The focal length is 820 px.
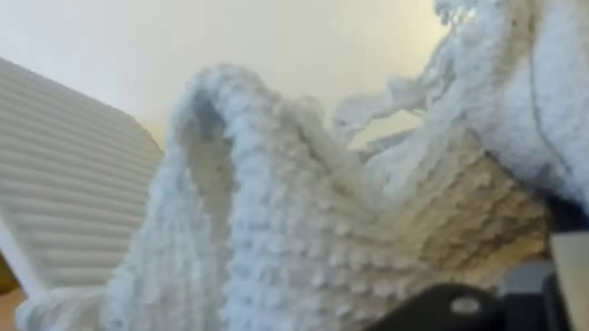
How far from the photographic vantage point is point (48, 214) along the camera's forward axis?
25.4 cm

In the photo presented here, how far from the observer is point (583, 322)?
0.337 feet

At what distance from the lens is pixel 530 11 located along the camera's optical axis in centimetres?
14.3

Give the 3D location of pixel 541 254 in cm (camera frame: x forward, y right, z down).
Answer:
(15.1, 4.7, 1.7)

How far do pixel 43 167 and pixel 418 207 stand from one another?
0.159m

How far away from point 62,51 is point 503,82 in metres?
0.328

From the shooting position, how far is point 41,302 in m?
0.215

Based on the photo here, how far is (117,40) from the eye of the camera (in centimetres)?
42.1

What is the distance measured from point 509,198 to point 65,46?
1.073 ft

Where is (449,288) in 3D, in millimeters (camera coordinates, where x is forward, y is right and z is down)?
(118, 23, 18)

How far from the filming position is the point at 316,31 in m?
0.381

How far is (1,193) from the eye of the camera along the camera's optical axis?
0.786 feet

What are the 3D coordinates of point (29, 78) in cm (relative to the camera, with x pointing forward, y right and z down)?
(32.4, -9.4, -3.2)

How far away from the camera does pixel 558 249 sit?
128 millimetres

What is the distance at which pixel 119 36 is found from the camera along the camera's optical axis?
1.381 ft

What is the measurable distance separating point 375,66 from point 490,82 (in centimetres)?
22.7
